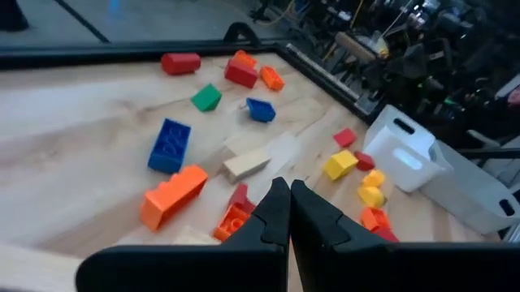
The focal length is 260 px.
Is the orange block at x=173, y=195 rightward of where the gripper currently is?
No.

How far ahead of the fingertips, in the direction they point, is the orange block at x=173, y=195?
About 103 millimeters.

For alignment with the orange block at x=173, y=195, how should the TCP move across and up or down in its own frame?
Left by 87 millimeters and down by 60 millimeters.

